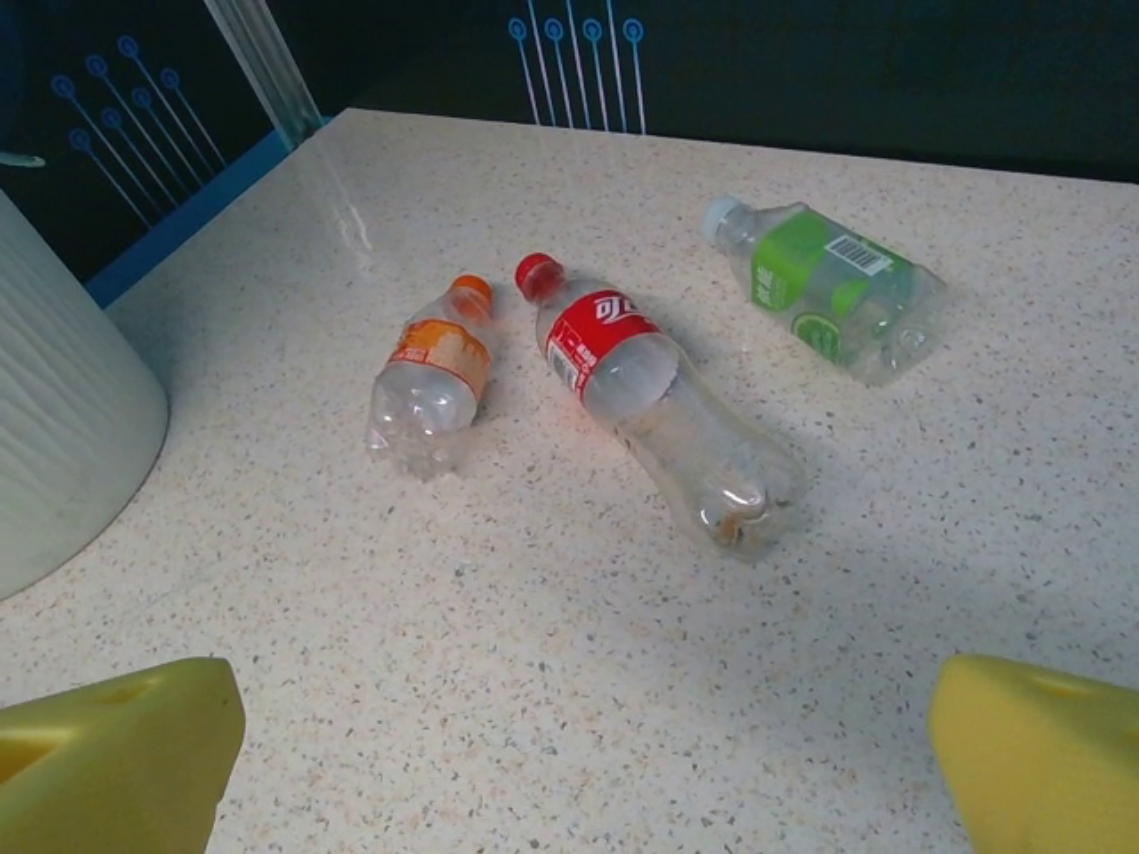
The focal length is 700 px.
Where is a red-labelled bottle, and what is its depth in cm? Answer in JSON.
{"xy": [650, 401], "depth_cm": 36.9}
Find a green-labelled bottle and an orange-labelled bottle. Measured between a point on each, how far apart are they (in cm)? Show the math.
Green-labelled bottle: pixel (828, 285), depth ≈ 37.3 cm
Orange-labelled bottle: pixel (428, 374), depth ≈ 38.9 cm
Difference across the image ≈ 22.3 cm
Depth difference = 38.9 − 37.3 = 1.6 cm
Distance = √(difference across the image² + depth difference²) = √(22.3² + 1.6²) = 22.4 cm
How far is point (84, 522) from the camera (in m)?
0.43
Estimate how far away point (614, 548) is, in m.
0.36
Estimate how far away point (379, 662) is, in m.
0.35
